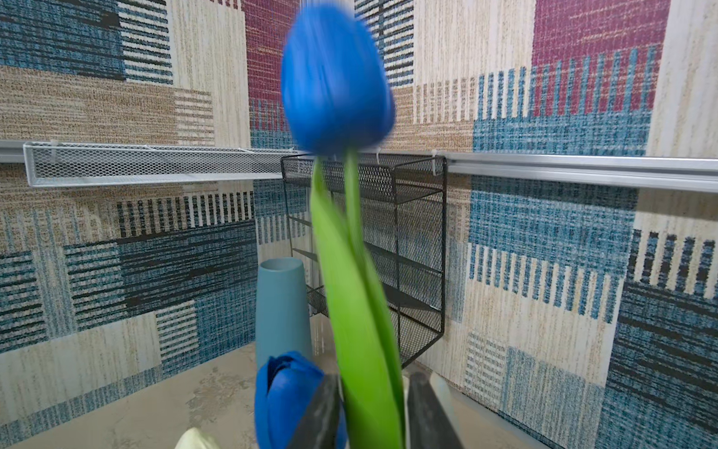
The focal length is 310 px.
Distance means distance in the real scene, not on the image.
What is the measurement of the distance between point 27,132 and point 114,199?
5.34 inches

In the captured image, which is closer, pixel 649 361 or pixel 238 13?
pixel 649 361

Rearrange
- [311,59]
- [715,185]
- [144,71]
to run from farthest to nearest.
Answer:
[144,71]
[715,185]
[311,59]

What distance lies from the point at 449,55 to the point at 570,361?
0.47 metres

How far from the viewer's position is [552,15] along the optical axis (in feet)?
1.23

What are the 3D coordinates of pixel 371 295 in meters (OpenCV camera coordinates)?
(0.004, 0.021, 0.097)

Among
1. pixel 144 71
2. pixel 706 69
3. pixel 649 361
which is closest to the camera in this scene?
pixel 706 69

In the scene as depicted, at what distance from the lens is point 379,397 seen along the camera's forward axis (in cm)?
8.9

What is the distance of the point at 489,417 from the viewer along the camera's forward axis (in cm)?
50.0

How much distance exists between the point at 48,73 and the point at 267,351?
515 mm

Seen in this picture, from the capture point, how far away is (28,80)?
1.552ft

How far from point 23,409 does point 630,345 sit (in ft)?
2.98

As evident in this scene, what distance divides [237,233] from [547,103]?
2.085 ft

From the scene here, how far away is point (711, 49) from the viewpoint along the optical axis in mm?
282

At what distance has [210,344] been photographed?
0.71m

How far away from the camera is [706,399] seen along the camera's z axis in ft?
1.08

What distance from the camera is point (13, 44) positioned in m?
0.46

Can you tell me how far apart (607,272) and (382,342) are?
426 mm

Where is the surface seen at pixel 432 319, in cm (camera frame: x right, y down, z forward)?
(14.0, 16.8, 57.9)

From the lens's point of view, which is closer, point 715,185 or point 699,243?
point 715,185

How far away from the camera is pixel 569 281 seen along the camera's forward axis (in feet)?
1.37

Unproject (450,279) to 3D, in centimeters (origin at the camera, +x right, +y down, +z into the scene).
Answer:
(17.0, 9.5, 56.5)

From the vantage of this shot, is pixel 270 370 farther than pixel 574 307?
No
